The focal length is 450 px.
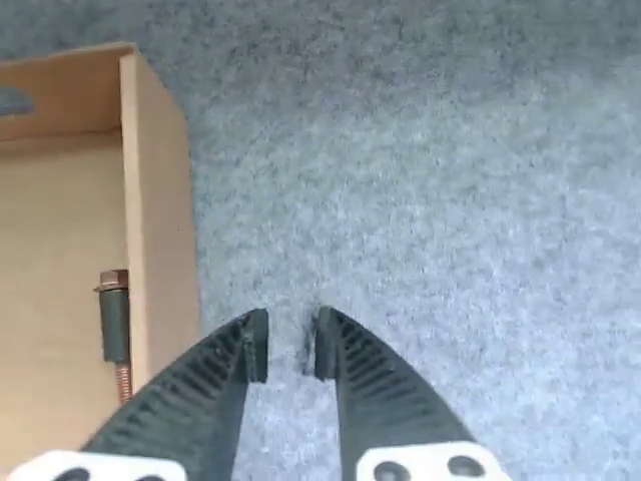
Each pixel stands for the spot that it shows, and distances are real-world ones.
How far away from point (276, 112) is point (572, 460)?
9.20 inches

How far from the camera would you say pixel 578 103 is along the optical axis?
0.797 ft

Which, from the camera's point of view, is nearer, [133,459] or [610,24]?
[133,459]

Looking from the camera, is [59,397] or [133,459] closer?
[133,459]

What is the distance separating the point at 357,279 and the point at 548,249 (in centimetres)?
9.8

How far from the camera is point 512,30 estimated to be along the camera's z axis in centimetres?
25.1

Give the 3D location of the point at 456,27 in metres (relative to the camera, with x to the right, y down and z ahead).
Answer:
(0.080, -0.114, 0.260)

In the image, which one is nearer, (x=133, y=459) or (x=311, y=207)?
(x=133, y=459)

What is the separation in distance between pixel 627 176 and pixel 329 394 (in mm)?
188

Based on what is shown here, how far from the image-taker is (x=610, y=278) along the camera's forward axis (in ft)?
0.75

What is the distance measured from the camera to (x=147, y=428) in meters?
0.08

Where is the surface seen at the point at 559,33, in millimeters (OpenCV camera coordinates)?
(131, -106, 247)

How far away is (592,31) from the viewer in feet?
0.80

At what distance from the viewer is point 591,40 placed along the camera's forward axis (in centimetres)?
24.4

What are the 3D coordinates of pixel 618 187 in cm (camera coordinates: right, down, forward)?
(15.5, -2.1, 23.4)

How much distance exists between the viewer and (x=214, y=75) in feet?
0.89

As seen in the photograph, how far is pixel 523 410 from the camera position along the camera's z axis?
221mm

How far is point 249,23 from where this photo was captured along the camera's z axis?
0.900ft

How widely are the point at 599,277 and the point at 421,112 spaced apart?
0.12 meters

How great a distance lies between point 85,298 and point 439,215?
0.635 feet

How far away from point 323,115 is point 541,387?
18.1 centimetres
